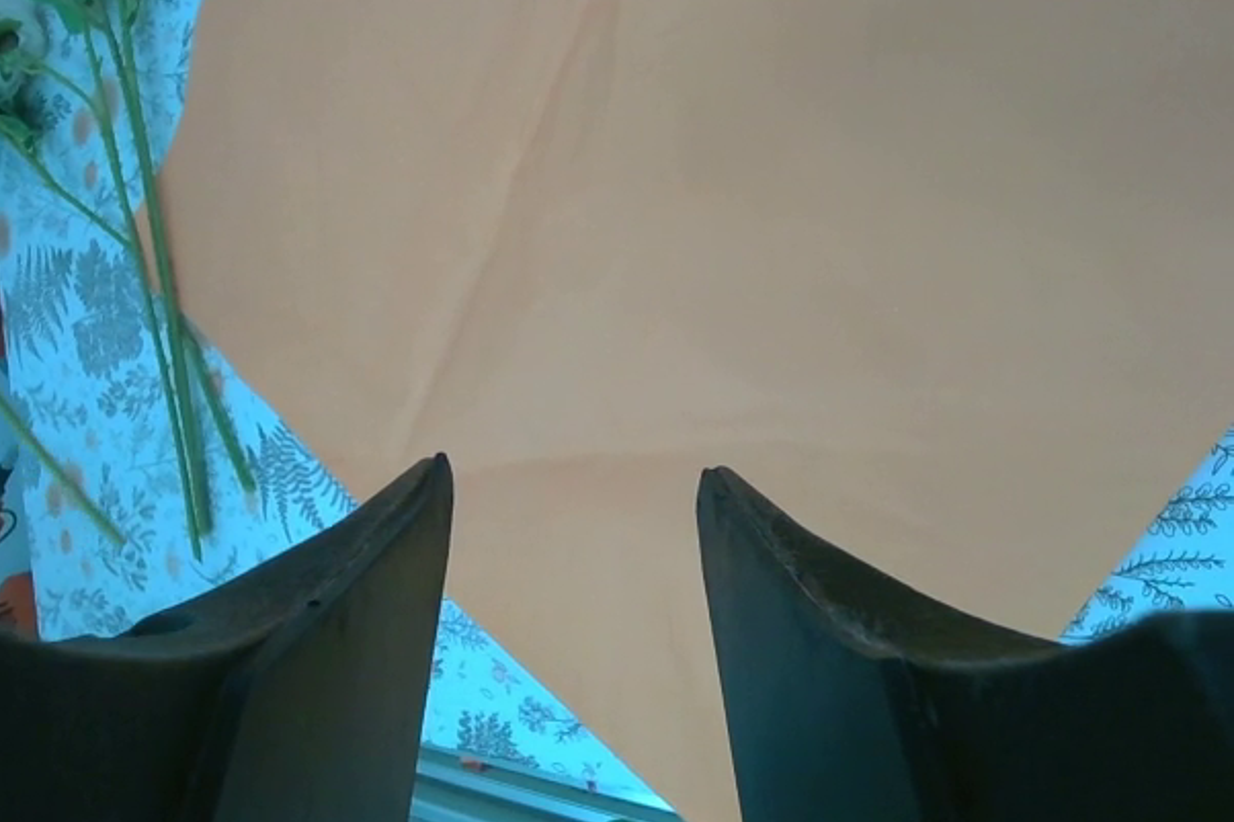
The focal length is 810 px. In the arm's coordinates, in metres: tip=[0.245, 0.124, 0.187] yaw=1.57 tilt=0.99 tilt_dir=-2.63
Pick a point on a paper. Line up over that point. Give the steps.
Paper: pixel (599, 193)
Spot straight below the gripper: (863, 411)
Offset right in the image: about -0.113 m
Offset up in the image: about 0.087 m
Image right, in the arm's axes = (cos(yaw), sin(yaw)) = (cos(1.57), sin(1.57)) = (0.001, 1.000)
Image up, in the arm's axes = (-sin(yaw), cos(yaw)) = (-1.000, 0.001)
Move = offset right * image right + offset up * image up = -0.113 * (0.001, 1.000) + 0.087 * (-1.000, 0.001) = (-0.087, -0.113) m
Goal = tip + move = (0.245, 0.124) + (-0.087, -0.113) = (0.158, 0.011) m
Distance to move = sqrt((-0.087)^2 + (-0.113)^2) = 0.143 m
Already lined up (within 0.02 m)? 0.143 >= 0.02, so no
